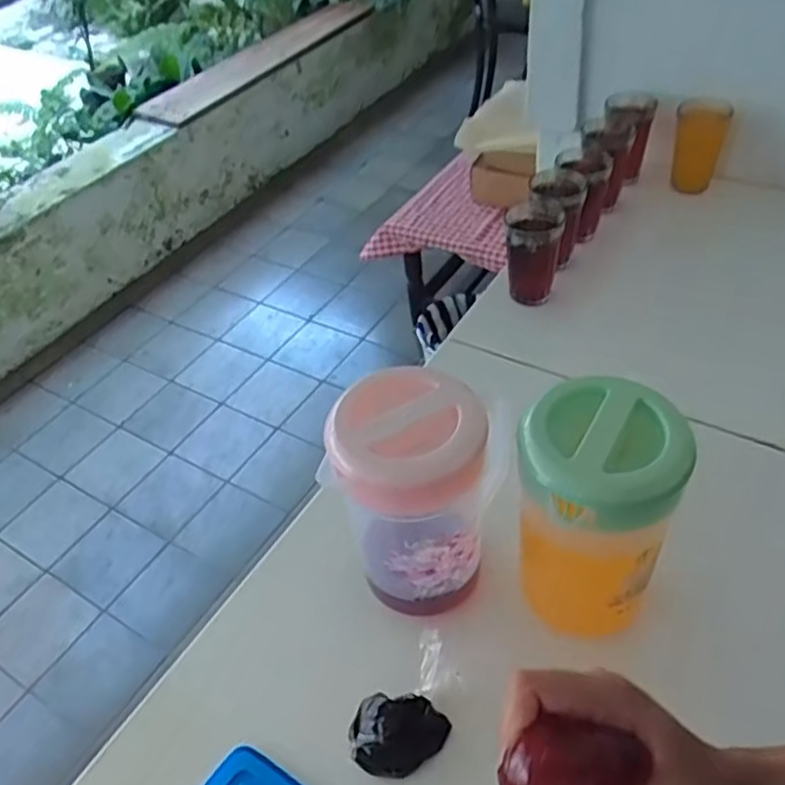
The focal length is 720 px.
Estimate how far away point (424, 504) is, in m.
0.569
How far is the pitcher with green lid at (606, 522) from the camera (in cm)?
60.0
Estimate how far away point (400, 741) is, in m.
0.577
